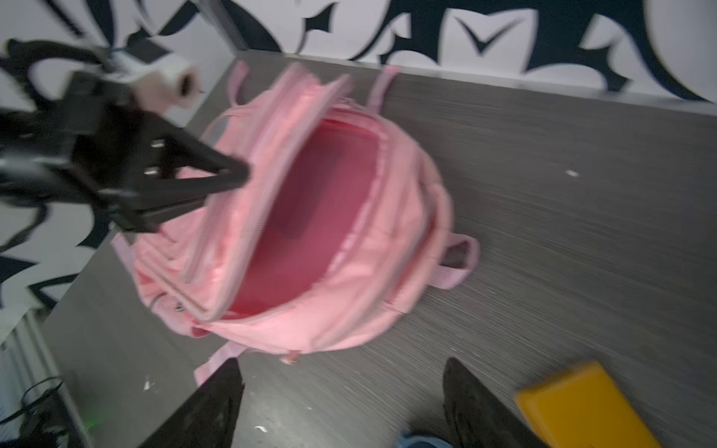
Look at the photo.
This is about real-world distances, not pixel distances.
Q: distance between the spot at pixel column 418, row 49 and the spot at pixel column 638, row 379?
A: approx. 47.1 cm
Q: Is the spot at pixel column 627, row 195 located more distant from the camera compared to the spot at pixel column 418, row 49? Answer yes or no.
A: no
Q: hey which is further back, the spot at pixel column 638, row 379 or the spot at pixel column 78, row 80
A: the spot at pixel column 638, row 379
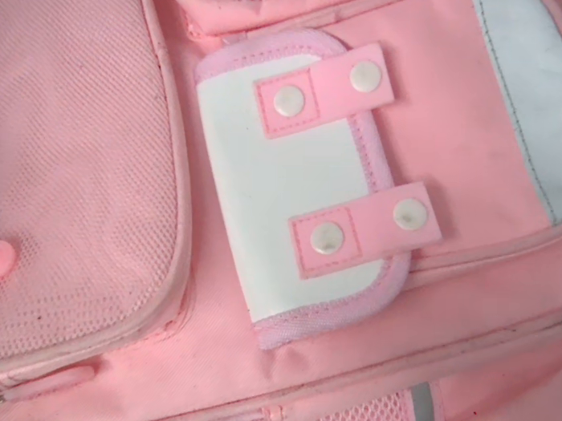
Q: distance between the spot at pixel column 490, row 394 and the spot at pixel column 341, row 147?
A: approx. 11.1 cm
Q: hey which is further back, the spot at pixel column 322, row 42 or the spot at pixel column 2, row 340
A: the spot at pixel column 322, row 42
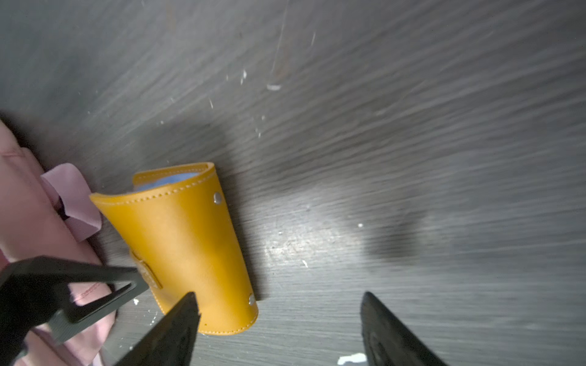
Q: distance between the spot at pixel column 517, row 266 and the spot at pixel column 330, row 150?
A: approx. 9.0 cm
Q: hey which is further back, the spot at pixel column 330, row 150 or the spot at pixel column 94, row 149
A: the spot at pixel column 94, row 149
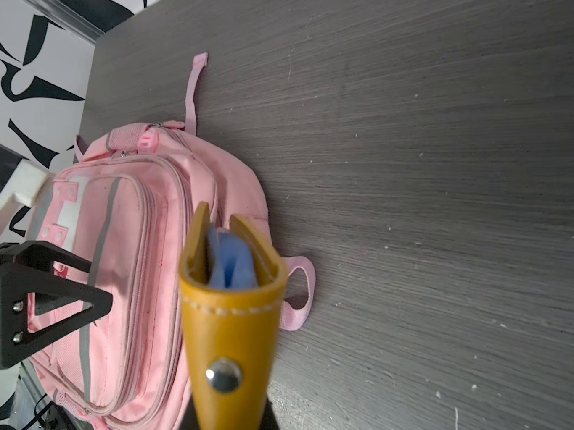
Q: distance between the spot at pixel column 133, row 115 and the spot at pixel column 242, row 184?
A: approx. 34.2 cm
Q: hey which is further back, the spot at pixel column 117, row 104 or the spot at pixel column 343, row 182
A: the spot at pixel column 117, row 104
